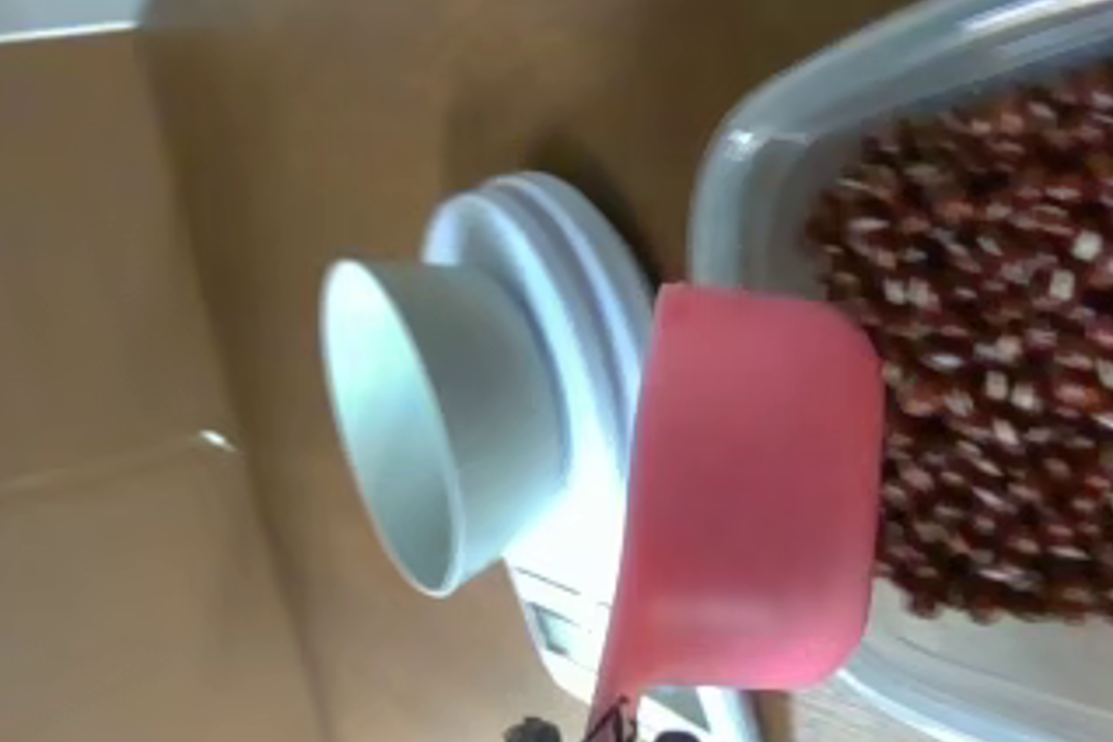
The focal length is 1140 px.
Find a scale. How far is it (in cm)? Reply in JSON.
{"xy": [516, 229], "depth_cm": 37.8}
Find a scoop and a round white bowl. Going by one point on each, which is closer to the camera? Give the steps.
Scoop: at (743, 596), depth ≈ 10.4 cm
Round white bowl: at (439, 376), depth ≈ 34.7 cm
Compare the depths: 10.4 < 34.7
Closer to the camera: scoop
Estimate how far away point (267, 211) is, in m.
0.835
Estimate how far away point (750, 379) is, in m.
0.107
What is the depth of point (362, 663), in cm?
93.6
